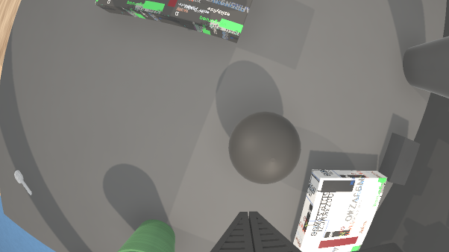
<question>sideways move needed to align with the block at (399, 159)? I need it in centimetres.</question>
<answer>22.9 cm right</answer>
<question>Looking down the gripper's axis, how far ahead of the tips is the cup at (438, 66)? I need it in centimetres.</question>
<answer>about 7.3 cm</answer>
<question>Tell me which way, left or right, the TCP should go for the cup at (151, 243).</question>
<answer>left</answer>
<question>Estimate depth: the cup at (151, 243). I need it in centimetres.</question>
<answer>about 22.4 cm</answer>
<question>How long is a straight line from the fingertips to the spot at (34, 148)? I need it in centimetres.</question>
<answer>about 34.5 cm</answer>
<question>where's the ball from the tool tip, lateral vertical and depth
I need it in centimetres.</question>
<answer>1.9 cm right / 2.3 cm up / 7.1 cm forward</answer>
